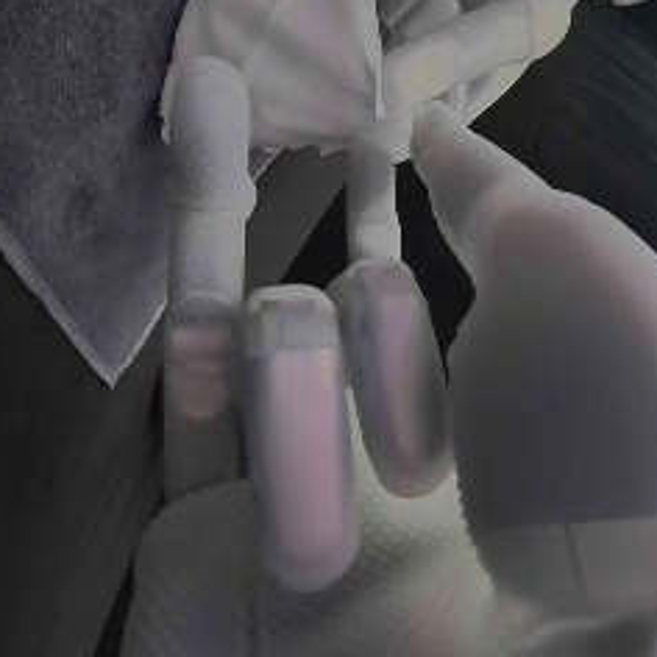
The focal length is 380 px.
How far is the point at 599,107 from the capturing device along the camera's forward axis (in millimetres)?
1175

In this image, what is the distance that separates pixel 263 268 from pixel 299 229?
72 mm

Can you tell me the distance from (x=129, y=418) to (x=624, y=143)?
173.7cm

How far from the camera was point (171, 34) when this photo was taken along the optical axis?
0.132m

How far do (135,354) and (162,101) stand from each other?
12.5cm

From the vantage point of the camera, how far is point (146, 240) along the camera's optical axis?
187 millimetres

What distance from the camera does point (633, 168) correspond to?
1.082 meters

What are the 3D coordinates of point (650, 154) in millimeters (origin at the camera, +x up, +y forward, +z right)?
(583, 1115, 1364)

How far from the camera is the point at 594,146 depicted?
1.100m

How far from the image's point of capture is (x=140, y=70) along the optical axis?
12.9 centimetres

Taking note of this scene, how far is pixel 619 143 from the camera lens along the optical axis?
3.665 ft

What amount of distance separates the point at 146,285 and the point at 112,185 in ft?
0.209

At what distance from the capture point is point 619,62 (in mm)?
1317

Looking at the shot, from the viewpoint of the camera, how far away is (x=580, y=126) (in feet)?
3.687

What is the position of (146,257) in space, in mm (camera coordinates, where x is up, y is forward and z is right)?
(27, 193, -99)

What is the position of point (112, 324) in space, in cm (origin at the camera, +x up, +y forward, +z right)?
(-0.2, 19.0, -11.6)
